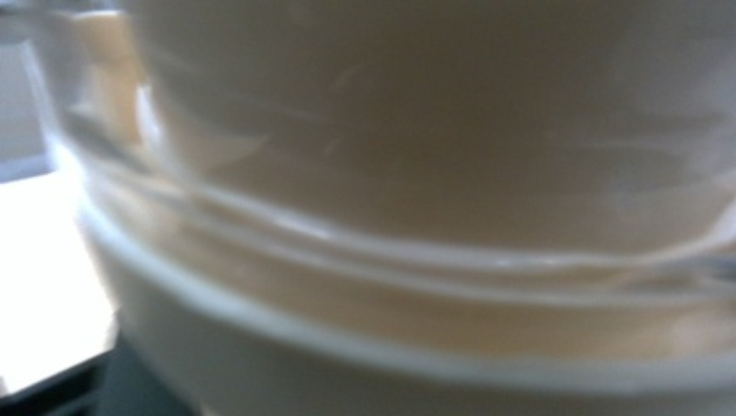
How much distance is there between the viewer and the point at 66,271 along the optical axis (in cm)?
28.0

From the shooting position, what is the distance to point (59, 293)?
0.262 meters

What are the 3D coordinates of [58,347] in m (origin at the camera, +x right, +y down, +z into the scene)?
(-0.190, 0.085, 0.229)

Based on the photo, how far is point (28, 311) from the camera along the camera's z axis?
25.0cm

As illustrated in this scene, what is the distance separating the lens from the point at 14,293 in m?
0.261

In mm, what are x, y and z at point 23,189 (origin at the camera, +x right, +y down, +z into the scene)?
(-337, -18, 365)

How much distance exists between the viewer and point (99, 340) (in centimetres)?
23.4

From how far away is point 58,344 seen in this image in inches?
9.10

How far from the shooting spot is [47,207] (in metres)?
0.343

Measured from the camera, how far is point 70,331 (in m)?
0.238

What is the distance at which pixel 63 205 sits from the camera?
346mm
